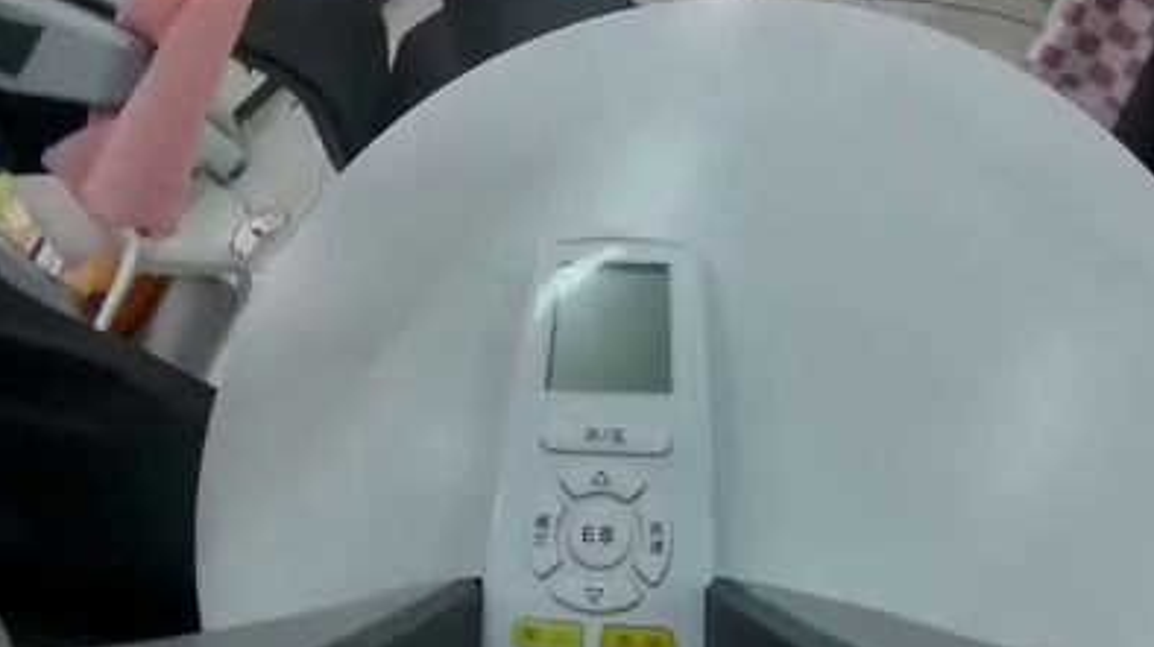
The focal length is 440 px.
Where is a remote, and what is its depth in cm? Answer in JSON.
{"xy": [598, 551], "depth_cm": 9.4}
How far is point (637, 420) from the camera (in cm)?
10.2
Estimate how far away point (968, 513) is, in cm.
10.3
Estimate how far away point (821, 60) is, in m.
0.182
